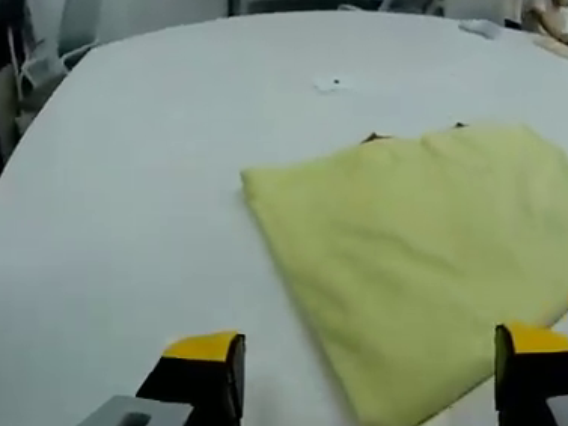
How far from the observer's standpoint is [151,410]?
63 millimetres

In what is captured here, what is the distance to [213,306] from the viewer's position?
0.197m

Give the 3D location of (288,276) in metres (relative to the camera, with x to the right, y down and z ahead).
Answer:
(0.002, 0.041, 0.206)

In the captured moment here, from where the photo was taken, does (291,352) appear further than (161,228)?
No

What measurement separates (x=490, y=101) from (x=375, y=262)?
0.426 m

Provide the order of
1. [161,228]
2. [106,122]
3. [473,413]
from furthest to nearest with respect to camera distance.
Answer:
[106,122] → [161,228] → [473,413]

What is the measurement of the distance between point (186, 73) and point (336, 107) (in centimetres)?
29.1

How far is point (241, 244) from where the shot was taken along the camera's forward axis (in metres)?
0.234

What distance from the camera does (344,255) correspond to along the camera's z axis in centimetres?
20.4

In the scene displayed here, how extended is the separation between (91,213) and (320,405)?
0.811ft

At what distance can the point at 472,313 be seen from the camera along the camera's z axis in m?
0.163

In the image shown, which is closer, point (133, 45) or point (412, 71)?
point (412, 71)

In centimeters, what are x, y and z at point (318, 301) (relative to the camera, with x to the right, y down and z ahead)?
(1.9, 5.3, 18.7)

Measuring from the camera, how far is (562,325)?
0.153 meters

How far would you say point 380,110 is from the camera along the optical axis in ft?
1.269

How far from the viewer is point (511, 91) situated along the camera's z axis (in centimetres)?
48.3

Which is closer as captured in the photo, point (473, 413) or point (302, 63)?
point (473, 413)

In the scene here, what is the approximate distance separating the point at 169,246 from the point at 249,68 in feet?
1.262

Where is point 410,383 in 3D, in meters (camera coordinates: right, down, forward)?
(0.061, 0.092, 0.143)

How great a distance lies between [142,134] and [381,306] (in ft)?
1.074

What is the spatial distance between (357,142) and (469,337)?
235 mm

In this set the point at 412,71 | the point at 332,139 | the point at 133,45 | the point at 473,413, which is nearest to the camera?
the point at 473,413

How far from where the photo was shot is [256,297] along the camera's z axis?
0.661 feet
